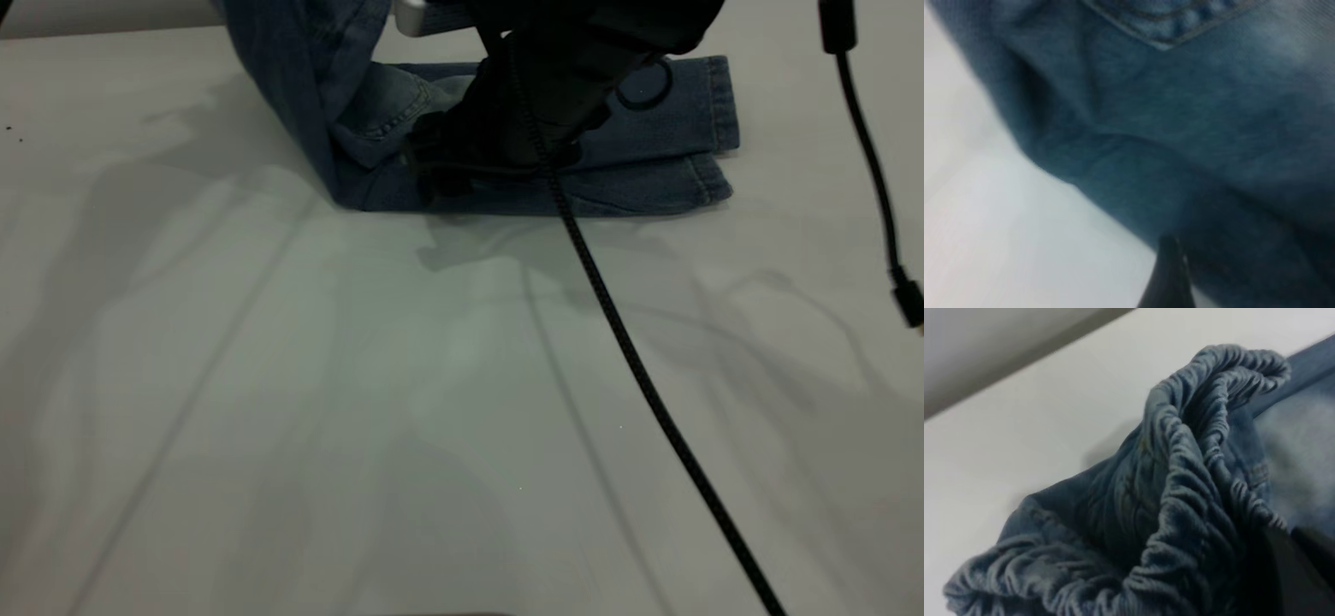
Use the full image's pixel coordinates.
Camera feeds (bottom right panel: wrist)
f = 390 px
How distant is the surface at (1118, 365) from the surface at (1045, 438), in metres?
0.122
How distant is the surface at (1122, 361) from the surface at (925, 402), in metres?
0.234
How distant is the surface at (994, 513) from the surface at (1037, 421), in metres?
0.109
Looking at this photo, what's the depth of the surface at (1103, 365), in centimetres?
46.0
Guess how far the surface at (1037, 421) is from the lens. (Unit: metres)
0.433
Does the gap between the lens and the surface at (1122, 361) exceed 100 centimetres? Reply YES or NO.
NO
